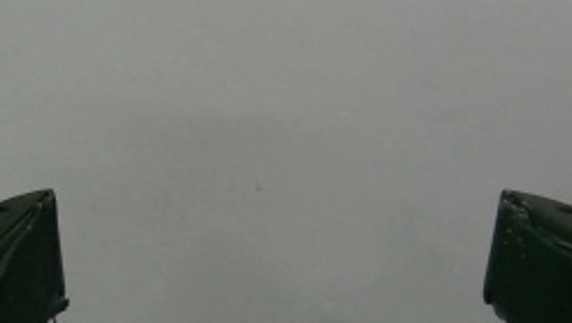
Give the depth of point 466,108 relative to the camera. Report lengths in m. 0.192 meters.
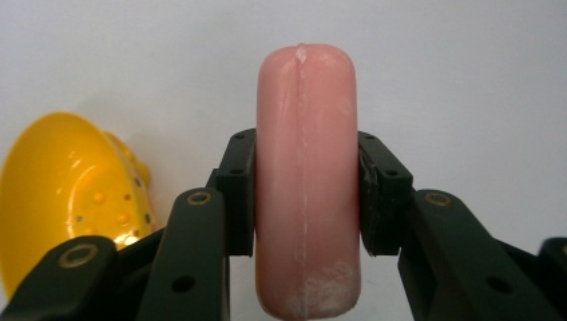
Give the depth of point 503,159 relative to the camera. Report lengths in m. 0.213 meters.
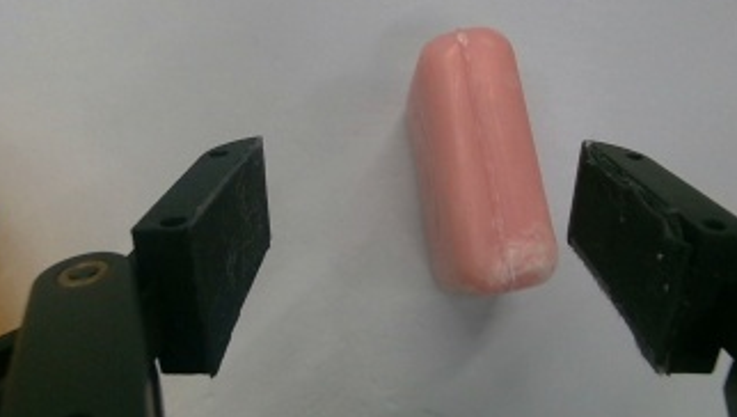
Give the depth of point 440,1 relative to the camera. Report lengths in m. 0.203 meters.
